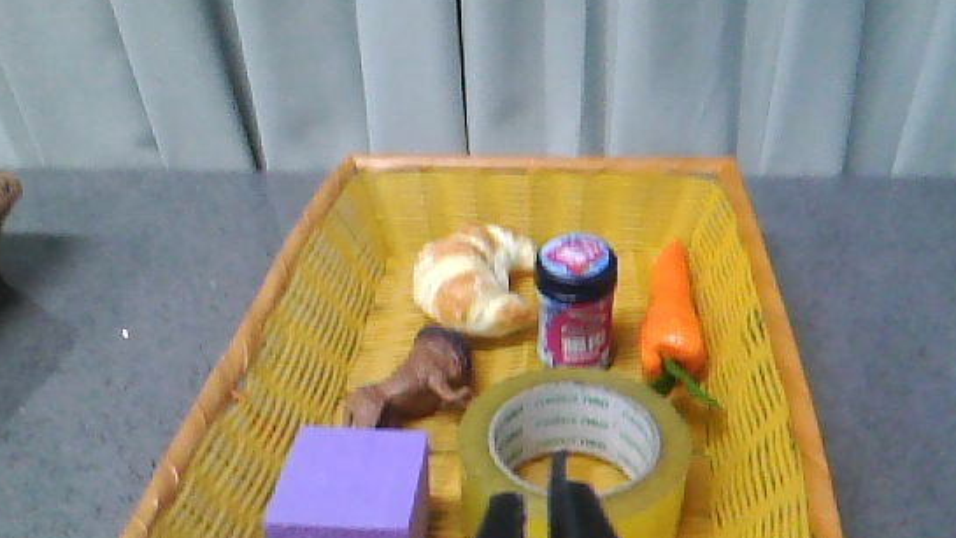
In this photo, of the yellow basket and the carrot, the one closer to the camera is the yellow basket.
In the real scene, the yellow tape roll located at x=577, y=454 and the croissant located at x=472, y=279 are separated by 134 mm, point to point.
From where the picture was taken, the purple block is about 355 mm away.
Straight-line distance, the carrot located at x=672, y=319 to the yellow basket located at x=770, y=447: 114 mm.
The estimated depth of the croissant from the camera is 537 mm.
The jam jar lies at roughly 485 mm from the camera.
